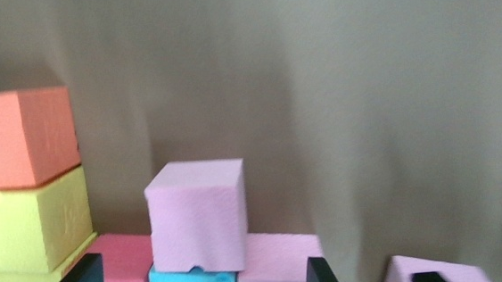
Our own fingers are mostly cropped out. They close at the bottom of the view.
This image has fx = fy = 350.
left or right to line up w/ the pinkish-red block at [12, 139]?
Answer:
Left
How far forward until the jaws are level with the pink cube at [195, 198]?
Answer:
Around 4.8 centimeters
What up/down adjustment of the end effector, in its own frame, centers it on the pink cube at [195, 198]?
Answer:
Up 2.5 centimeters
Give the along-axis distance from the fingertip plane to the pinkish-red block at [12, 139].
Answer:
Around 6.0 centimeters
